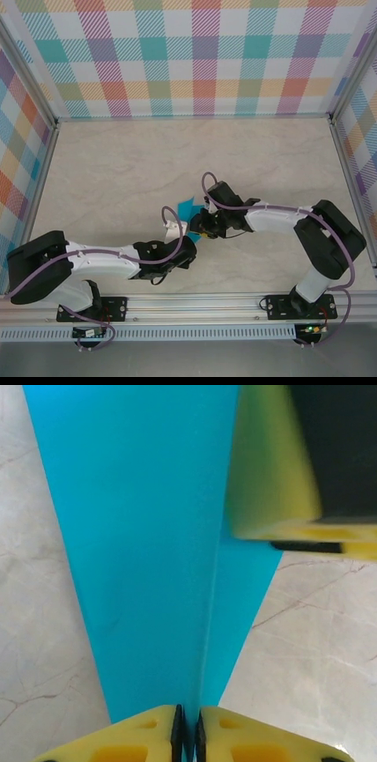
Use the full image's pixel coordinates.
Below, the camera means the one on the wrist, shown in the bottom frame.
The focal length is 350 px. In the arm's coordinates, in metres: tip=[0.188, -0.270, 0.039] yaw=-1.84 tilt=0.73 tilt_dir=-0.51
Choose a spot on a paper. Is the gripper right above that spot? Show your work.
Paper: pixel (147, 557)
Spot straight below the gripper: (172, 715)
Offset right in the picture ≈ -0.011 m
Offset up in the picture ≈ 0.054 m
Picture right, in the arm's axes = (cos(yaw), sin(yaw)) = (cos(-1.84), sin(-1.84)) = (-0.266, -0.964)
Picture up, in the arm's axes = (-sin(yaw), cos(yaw)) = (0.964, -0.266)
Move = offset right × picture right + offset up × picture up = -0.011 × (-0.266, -0.964) + 0.054 × (0.964, -0.266) = (0.055, -0.004) m
Target = tip + move = (0.188, -0.270) + (0.055, -0.004) = (0.243, -0.274) m
Distance to move = √(0.055² + (-0.004)²) = 0.055 m
Lined up (within 0.02 m)? 0.055 ≥ 0.02, so no
